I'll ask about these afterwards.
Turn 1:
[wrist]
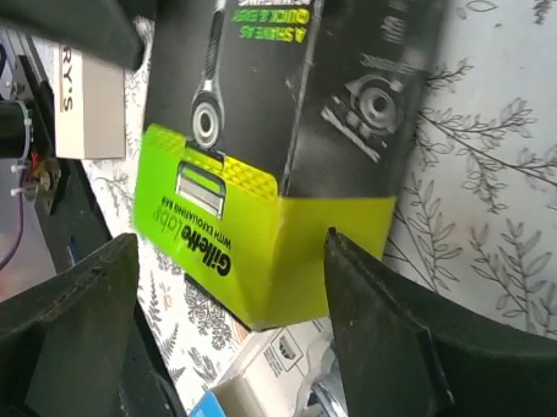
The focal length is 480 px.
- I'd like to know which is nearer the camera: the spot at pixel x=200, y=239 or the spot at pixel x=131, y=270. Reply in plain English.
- Looks like the spot at pixel x=131, y=270.
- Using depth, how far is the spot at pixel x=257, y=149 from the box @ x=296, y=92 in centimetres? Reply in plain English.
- I get 2.3cm.
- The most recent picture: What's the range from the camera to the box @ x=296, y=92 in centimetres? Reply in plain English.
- I'd estimate 13.3cm.
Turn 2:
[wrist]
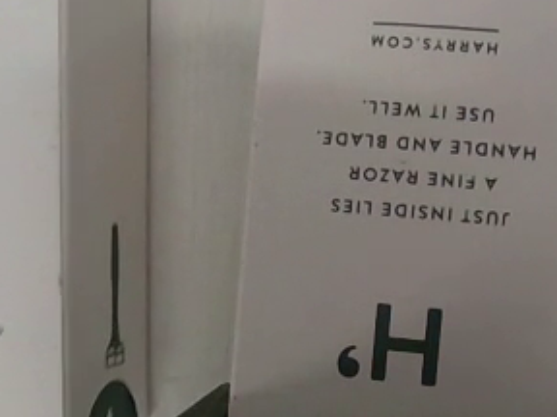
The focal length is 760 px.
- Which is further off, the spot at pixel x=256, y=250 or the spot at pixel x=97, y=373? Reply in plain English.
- My answer is the spot at pixel x=97, y=373.
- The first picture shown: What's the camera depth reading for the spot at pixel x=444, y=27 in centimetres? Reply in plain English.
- Maybe 16.2cm.
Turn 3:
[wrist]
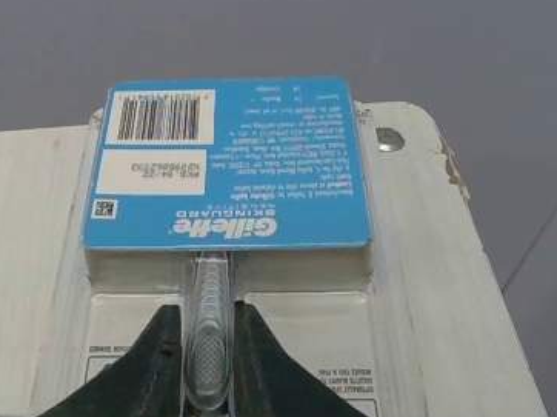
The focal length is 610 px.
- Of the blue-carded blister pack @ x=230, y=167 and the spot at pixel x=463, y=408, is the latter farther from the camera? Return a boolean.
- false
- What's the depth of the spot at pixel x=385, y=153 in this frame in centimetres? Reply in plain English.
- It's about 21.2cm away.
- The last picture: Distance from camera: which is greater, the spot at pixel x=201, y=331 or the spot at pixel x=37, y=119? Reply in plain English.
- The spot at pixel x=37, y=119 is deeper.
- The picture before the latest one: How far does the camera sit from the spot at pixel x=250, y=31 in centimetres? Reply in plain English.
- The spot at pixel x=250, y=31 sits about 16.5cm away.
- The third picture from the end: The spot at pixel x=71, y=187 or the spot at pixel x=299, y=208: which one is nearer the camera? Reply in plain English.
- the spot at pixel x=299, y=208
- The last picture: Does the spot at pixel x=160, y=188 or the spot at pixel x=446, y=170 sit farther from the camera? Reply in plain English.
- It would be the spot at pixel x=446, y=170.
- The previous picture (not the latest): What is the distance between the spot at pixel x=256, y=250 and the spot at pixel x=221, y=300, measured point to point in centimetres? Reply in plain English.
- 4.3cm
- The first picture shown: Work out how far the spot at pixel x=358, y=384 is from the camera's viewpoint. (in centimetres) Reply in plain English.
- The spot at pixel x=358, y=384 sits about 11.5cm away.
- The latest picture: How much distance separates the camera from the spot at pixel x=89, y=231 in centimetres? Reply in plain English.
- Around 16.5cm.
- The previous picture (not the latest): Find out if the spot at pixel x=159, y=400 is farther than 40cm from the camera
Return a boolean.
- false
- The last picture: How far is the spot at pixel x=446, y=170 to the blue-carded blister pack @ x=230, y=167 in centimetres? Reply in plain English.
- ~7.6cm
